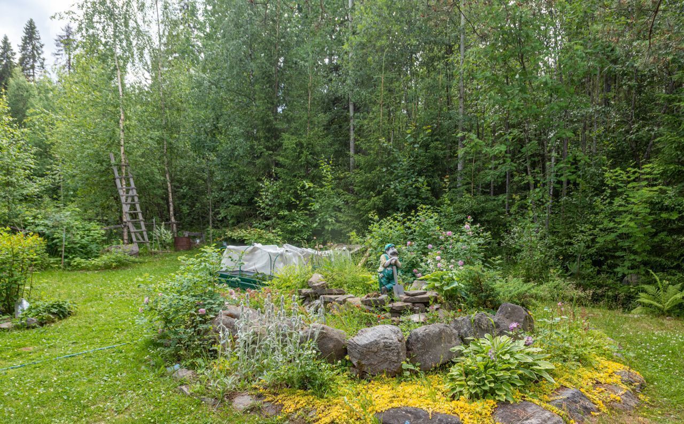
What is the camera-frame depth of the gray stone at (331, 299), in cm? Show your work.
Edge pixels: (319, 299), (347, 298)
Physical span across the view ≈ 39.8 cm
Span in the image = sqrt((347 - 319)^2 + (299 - 298)^2) = 28 px
Focal length ≈ 350 px
Distance from the camera = focal length * physical span / span in the image = 350 * 39.8 / 28 = 497.5 cm
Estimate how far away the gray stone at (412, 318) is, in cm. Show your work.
Edge pixels: (401, 318), (427, 316)
Physical span across the view ≈ 29.6 cm
Span in the image = sqrt((427 - 401)^2 + (318 - 316)^2) = 26 px
Distance from the camera = focal length * physical span / span in the image = 350 * 29.6 / 26 = 398.5 cm
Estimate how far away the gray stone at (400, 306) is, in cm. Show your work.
Edge pixels: (389, 307), (412, 305)
Physical span across the view ≈ 27.4 cm
Span in the image = sqrt((412 - 389)^2 + (307 - 305)^2) = 23 px
Distance from the camera = focal length * physical span / span in the image = 350 * 27.4 / 23 = 417.0 cm
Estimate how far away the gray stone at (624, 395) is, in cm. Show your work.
Edge pixels: (597, 386), (639, 401)
Physical span across the view ≈ 38.9 cm
Span in the image = sqrt((639 - 597)^2 + (401 - 386)^2) = 45 px
Distance from the camera = focal length * physical span / span in the image = 350 * 38.9 / 45 = 302.6 cm
